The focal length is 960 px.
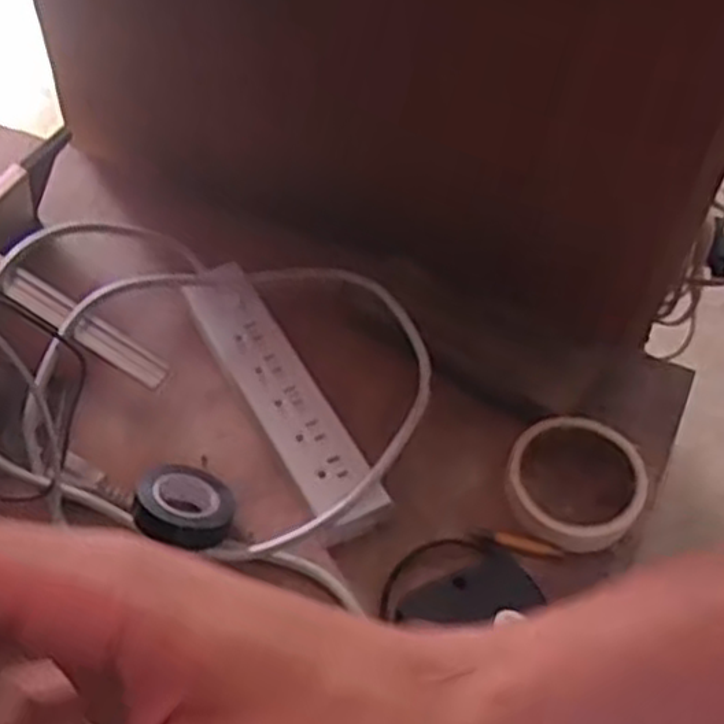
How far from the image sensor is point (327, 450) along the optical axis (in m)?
0.642

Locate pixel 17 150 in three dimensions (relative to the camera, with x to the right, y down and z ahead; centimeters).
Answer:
(-31.1, -19.1, 86.1)

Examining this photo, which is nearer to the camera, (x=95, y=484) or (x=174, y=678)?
(x=174, y=678)

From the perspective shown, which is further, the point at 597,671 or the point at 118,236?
the point at 118,236

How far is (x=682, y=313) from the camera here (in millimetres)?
1147

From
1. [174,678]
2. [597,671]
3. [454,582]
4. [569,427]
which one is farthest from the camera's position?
[569,427]

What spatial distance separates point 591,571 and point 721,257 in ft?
1.871

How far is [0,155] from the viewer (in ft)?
2.853

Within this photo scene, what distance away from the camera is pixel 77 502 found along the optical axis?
604mm

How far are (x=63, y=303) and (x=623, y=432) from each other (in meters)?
0.402

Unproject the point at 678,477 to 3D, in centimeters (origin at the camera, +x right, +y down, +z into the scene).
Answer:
(52.6, 19.4, 163.4)

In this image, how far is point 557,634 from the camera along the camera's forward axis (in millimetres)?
254

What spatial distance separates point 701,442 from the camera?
171.7cm

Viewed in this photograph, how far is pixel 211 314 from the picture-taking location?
2.319 feet

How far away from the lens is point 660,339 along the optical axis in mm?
1290

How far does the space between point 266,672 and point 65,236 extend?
622 mm

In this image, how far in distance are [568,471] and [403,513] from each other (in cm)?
11.4

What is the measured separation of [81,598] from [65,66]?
698 mm

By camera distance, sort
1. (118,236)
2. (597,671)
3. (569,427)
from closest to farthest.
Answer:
1. (597,671)
2. (569,427)
3. (118,236)

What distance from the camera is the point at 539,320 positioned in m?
0.750

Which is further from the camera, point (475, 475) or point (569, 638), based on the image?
point (475, 475)

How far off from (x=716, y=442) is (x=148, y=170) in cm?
124.1

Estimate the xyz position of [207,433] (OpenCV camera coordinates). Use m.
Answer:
(-0.109, 0.051, 0.672)
